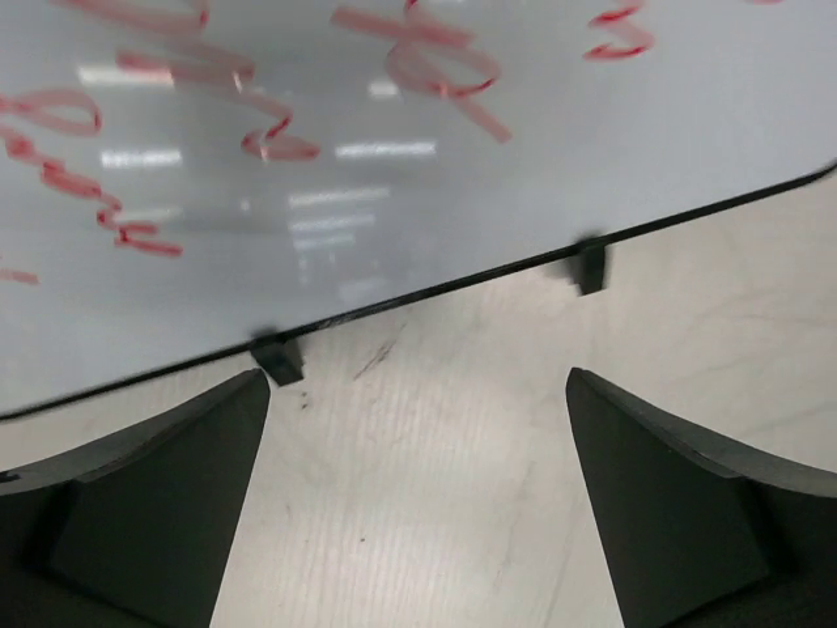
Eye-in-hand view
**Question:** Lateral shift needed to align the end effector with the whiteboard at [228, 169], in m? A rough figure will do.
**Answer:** left: 0.06 m

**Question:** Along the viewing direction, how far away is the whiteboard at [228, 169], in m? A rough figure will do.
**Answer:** 0.17 m

